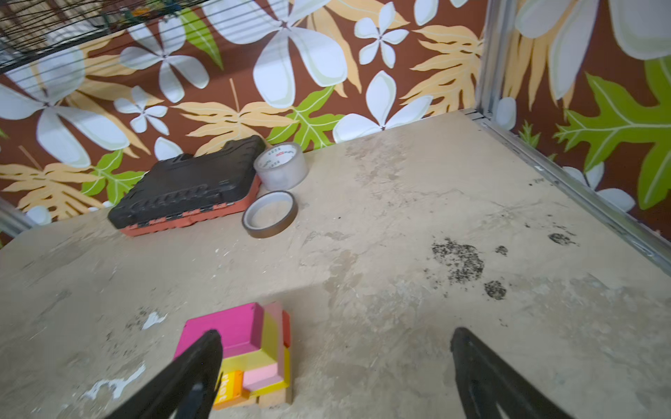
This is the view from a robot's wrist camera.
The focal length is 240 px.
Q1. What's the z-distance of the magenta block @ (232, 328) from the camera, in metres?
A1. 0.170 m.

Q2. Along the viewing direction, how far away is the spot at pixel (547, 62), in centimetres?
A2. 37.0 cm.

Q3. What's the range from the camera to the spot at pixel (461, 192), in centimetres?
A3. 33.2 cm.

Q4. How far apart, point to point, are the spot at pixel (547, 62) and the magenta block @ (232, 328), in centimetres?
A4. 54.1 cm.

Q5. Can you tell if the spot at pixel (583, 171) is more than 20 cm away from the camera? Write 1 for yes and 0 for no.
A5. 1

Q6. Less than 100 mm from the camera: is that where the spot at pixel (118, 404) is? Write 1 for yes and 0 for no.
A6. 0

